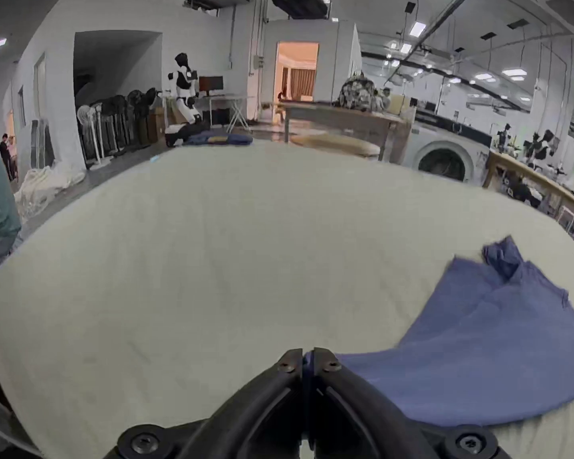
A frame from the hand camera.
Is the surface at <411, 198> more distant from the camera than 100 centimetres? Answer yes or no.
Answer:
No
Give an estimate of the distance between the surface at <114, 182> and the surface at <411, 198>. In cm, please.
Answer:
83.9
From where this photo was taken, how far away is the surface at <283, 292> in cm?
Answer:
26.9
